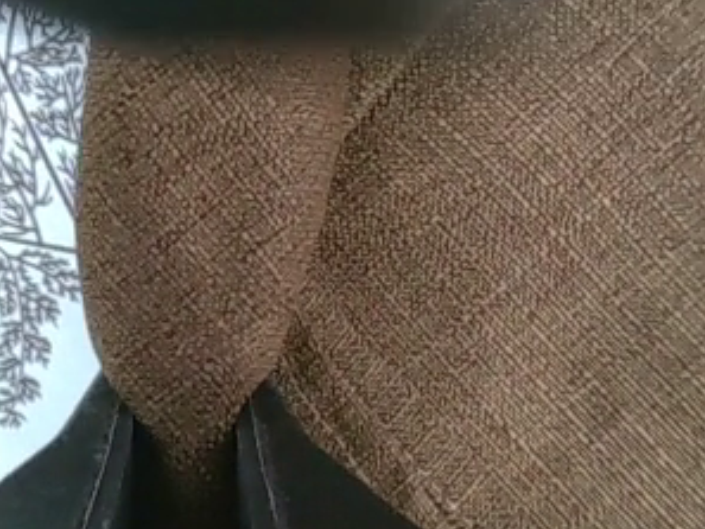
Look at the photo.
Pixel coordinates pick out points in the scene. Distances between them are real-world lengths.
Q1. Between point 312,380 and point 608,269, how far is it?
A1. 4.8 centimeters

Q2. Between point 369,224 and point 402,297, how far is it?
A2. 1.3 centimeters

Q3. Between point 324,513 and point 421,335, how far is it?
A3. 6.4 centimeters

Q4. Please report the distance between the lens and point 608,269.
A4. 14.9 centimeters

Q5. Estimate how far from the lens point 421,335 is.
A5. 14.9 centimeters

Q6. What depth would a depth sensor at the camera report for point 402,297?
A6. 14.9 centimeters

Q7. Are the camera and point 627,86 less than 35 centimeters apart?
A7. yep

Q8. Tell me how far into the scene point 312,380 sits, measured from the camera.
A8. 14.9 centimeters

